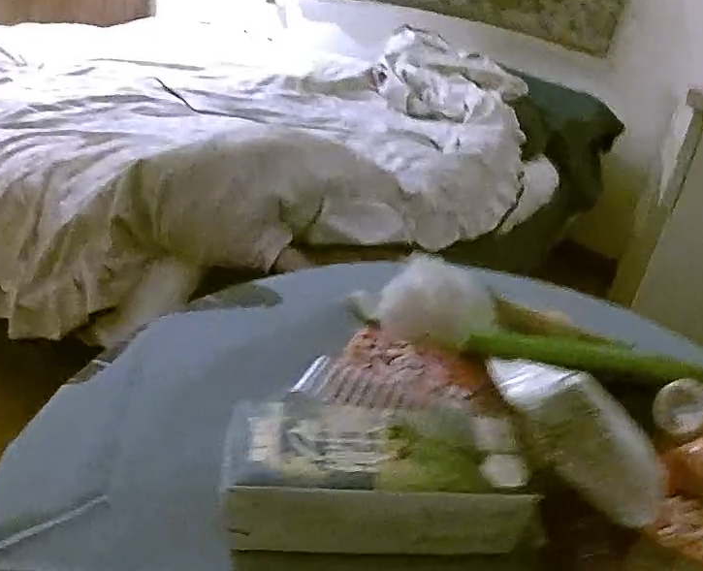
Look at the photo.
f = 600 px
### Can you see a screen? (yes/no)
No

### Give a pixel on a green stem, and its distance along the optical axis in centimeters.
(521, 341), 27.6 cm

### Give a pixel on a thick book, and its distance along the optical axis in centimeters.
(375, 477), 20.4 cm

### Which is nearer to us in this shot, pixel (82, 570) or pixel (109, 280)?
Pixel (82, 570)

